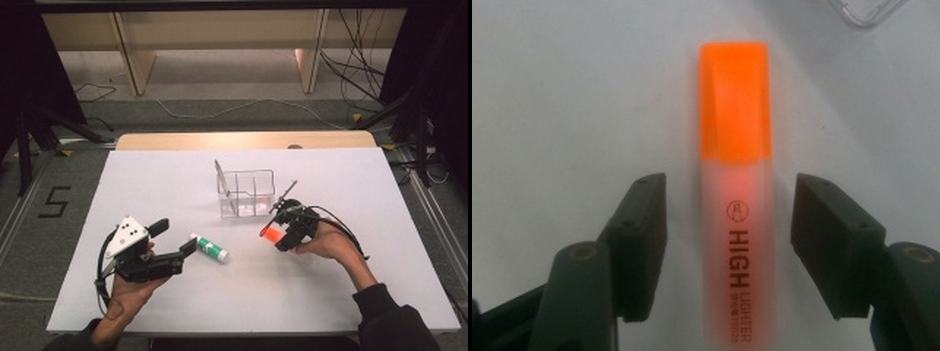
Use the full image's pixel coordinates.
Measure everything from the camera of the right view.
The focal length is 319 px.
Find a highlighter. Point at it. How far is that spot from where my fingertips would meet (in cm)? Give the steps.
Where the fingertips would meet: at (726, 194), depth: about 11.2 cm
Highlighter: at (732, 181), depth: about 10.5 cm
Ahead = object depth - fingertip depth = 10.5 - 11.2 = -0.7 cm
Right of the fingertips: about 0.2 cm
Down from the fingertips: about -0.4 cm
Total distance = sqrt(ahead^2 + right^2 + down^2) = sqrt((-0.7)^2 + 0.2^2 + (-0.4)^2) = 0.8 cm
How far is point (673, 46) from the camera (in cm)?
12.1
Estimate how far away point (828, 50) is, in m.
0.121
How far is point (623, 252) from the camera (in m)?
0.068
